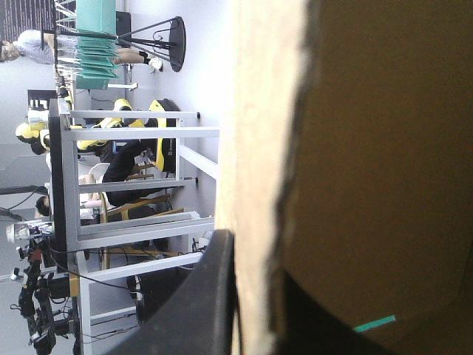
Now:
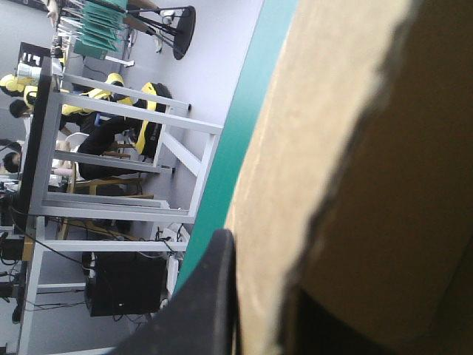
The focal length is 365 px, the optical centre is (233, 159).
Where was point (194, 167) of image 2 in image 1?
[215, 173]
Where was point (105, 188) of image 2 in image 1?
[136, 211]
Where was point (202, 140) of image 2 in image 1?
[215, 145]
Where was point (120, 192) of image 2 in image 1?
[151, 212]
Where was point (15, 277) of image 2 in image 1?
[69, 313]
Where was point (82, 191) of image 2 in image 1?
[115, 218]
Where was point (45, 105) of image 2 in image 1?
[60, 145]
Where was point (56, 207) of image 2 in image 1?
[92, 239]
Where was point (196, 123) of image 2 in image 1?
[207, 130]
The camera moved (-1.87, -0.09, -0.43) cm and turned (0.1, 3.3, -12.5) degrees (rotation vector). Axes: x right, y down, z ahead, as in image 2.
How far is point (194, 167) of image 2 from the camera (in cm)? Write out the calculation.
Same point in image 1: (215, 173)
Lens distortion: small
With the camera's turn undone = (215, 173) rotated by (-0.1, -3.3, 12.5) degrees = (191, 167)
Disparity in x = 191 - 194 = -3 px, too small to triangulate
Depth ≈ 229.0 cm
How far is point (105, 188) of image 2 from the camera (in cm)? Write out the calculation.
Same point in image 1: (136, 211)
Lens distortion: small
With the camera's turn undone = (136, 211) rotated by (-0.1, -3.3, 12.5) degrees = (104, 188)
Disparity in x = 104 - 105 = -1 px, too small to triangulate
Depth ≈ 359.0 cm
